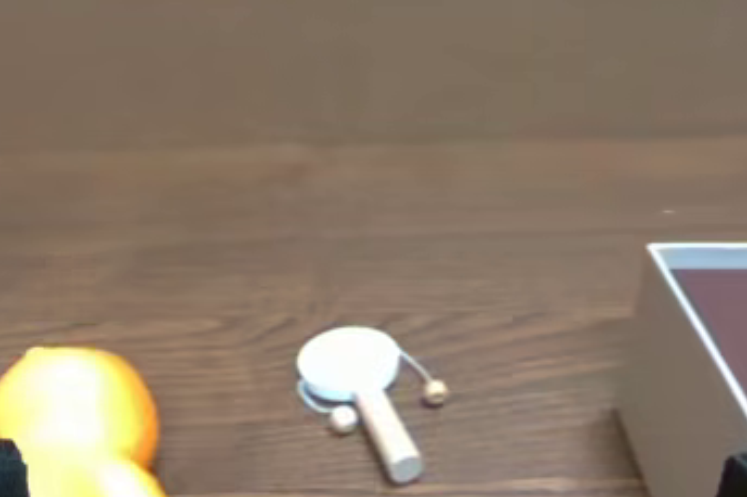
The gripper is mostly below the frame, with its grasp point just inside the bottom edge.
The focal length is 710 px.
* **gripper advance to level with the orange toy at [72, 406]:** 13.5 cm.
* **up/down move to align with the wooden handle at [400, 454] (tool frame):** Down 14.2 cm.
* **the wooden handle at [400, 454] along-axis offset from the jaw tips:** 15.2 cm.
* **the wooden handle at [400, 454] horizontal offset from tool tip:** Right 0.9 cm.
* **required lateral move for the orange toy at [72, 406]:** Left.
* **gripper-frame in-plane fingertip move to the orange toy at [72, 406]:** Left 11.4 cm / down 10.3 cm.
